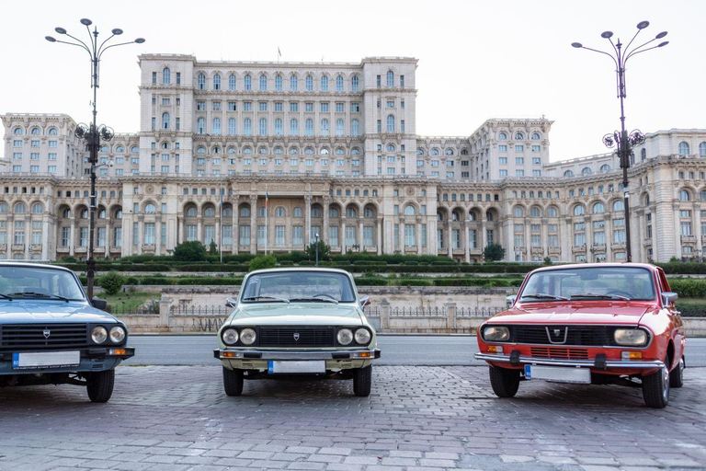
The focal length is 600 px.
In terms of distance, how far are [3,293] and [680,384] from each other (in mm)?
9529

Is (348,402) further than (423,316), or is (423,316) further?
(423,316)

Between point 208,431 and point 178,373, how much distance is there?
4.77m

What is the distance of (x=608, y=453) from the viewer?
5.04m

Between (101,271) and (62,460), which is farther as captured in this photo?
(101,271)

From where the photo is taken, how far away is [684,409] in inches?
276

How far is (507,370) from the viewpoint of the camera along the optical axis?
7.80 meters

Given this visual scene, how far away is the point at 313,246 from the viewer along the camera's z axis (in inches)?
2621

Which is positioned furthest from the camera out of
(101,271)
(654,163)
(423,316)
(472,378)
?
(654,163)

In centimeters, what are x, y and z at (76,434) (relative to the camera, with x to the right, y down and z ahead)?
(-264, 190, 571)

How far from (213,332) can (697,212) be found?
69838 mm

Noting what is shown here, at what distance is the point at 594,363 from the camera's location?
6.73m

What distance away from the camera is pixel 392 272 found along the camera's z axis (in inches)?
2105

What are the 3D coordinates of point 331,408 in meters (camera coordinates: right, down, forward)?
(-0.26, 2.05, 7.06)

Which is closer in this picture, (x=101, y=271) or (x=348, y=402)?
(x=348, y=402)

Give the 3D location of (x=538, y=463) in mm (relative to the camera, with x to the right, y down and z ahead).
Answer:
(1484, 1823, 4785)

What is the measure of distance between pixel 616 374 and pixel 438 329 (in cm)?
1915

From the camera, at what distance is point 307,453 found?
16.5 feet

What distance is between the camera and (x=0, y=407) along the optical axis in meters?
7.06

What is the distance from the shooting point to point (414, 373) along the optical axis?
1023 cm

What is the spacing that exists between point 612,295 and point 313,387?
443cm

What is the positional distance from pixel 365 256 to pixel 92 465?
60.9 m

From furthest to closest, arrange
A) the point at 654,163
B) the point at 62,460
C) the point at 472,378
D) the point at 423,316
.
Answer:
the point at 654,163
the point at 423,316
the point at 472,378
the point at 62,460
